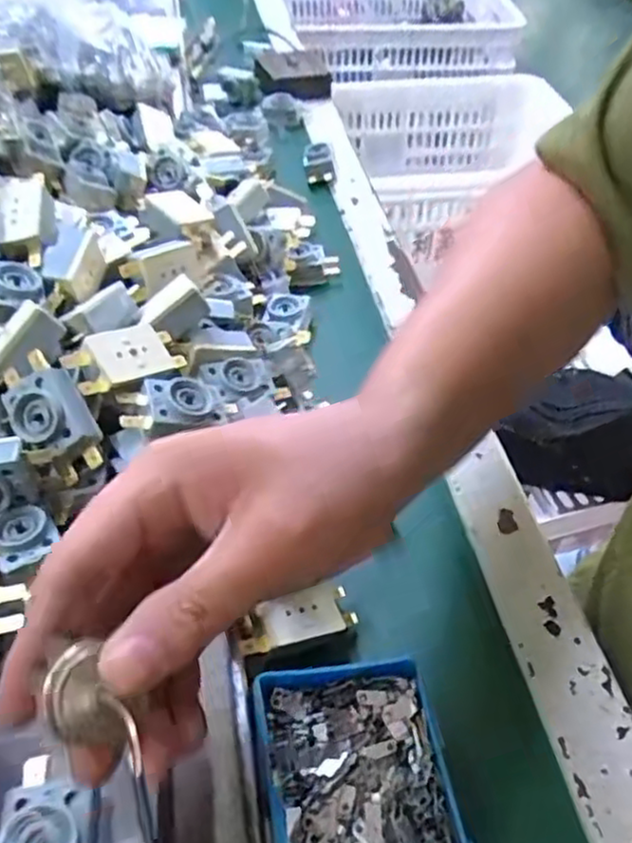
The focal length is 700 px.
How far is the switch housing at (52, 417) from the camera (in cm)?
31.6
